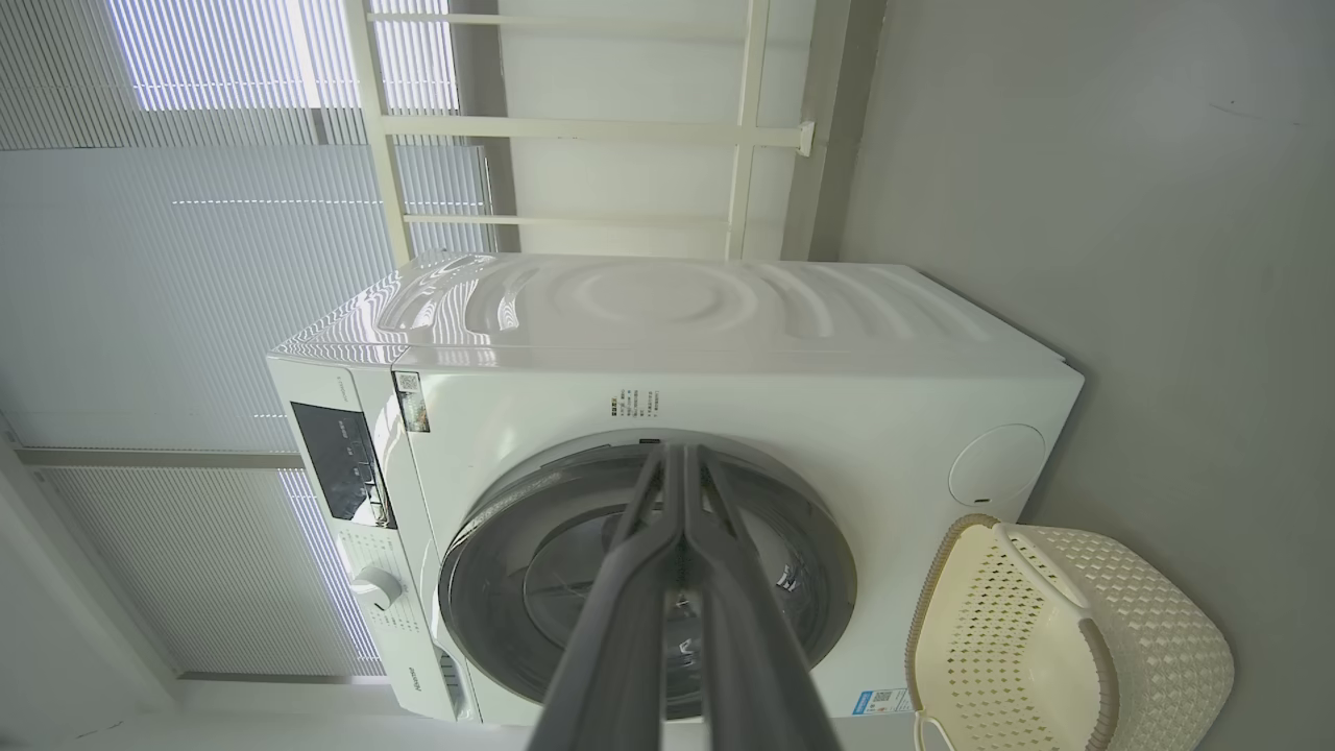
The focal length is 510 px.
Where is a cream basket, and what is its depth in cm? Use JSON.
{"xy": [1063, 648], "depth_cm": 52.4}
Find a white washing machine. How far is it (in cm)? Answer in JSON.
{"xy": [729, 344], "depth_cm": 50.7}
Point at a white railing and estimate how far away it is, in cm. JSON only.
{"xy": [584, 125], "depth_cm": 101.8}
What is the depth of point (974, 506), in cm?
53.7
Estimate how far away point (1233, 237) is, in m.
0.362
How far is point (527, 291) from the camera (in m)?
0.620
